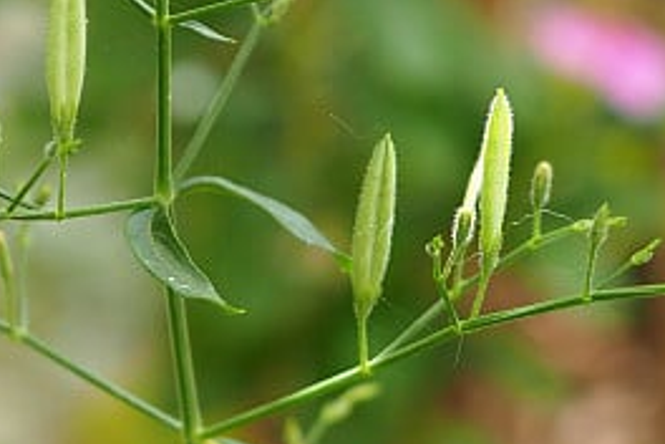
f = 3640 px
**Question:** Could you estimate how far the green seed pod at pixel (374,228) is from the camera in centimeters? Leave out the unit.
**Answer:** 30.5

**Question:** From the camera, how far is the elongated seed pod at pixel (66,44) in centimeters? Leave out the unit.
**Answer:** 30.2

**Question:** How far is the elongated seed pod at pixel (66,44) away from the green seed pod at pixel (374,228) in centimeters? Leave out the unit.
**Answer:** 3.0

